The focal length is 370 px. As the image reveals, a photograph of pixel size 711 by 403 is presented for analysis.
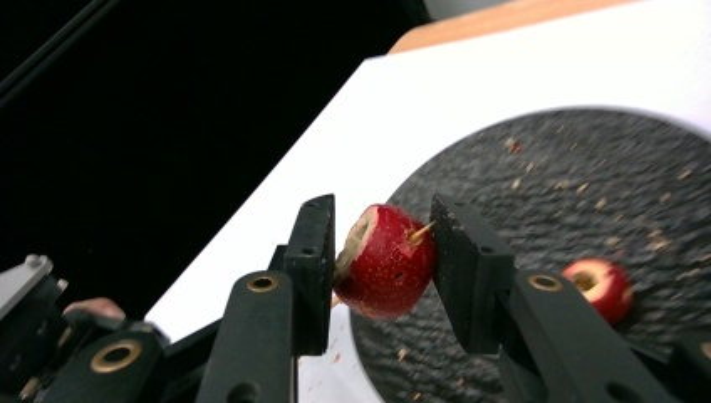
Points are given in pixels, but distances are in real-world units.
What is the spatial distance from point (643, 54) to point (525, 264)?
0.178 metres

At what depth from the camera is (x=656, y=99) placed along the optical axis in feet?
0.722

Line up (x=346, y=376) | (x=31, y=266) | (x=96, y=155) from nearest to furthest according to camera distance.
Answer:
(x=31, y=266), (x=346, y=376), (x=96, y=155)

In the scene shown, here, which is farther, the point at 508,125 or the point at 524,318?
the point at 508,125

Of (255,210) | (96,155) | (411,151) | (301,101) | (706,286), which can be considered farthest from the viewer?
(301,101)

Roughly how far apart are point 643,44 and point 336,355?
30.7cm

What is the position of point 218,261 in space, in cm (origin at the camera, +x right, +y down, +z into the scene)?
(-18.0, 8.0, 48.3)

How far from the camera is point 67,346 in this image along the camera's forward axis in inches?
8.42

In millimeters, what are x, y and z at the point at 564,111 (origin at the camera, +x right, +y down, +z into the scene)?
(134, -57, 231)

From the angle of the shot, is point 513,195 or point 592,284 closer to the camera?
point 592,284

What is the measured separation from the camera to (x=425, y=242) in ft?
0.305

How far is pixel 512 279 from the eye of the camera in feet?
0.233

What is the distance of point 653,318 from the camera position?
14.6 centimetres

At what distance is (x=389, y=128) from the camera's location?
41.1 centimetres

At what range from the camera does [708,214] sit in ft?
0.498

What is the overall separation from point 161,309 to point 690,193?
565 millimetres

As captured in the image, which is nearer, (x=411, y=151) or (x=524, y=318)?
(x=524, y=318)

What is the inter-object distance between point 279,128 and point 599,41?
0.858 meters

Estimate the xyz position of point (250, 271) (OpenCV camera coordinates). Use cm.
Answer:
(-11.8, 7.9, 41.2)

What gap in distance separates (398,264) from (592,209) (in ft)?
0.509

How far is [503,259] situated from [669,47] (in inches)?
10.55

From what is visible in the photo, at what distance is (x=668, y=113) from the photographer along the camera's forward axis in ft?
0.690

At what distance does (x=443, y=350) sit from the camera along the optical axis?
194 mm
